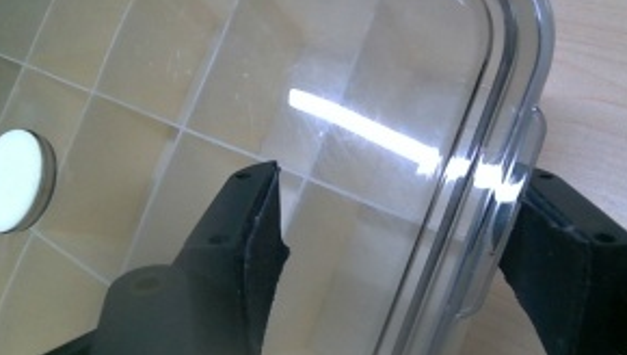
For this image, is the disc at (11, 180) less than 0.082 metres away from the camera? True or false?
False.
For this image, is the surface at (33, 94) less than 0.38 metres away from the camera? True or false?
True.
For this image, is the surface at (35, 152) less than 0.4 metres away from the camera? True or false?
True.
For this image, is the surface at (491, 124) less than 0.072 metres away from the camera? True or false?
False.
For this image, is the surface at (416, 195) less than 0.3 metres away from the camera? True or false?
True.
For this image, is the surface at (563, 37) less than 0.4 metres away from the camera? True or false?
True.
